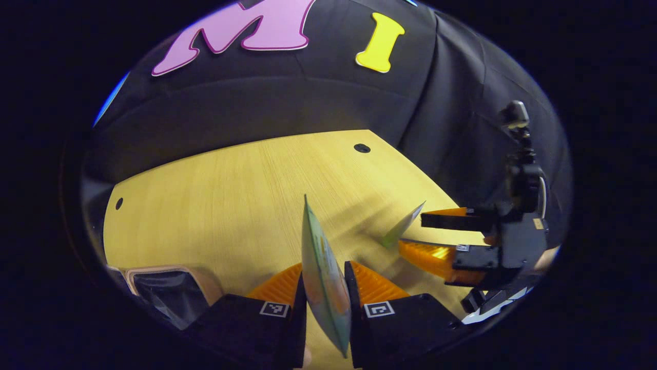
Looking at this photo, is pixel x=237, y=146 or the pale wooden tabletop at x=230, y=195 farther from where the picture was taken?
Pixel x=237, y=146
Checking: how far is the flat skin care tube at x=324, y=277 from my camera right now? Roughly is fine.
0.08 meters
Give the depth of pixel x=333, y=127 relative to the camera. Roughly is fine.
0.53 meters
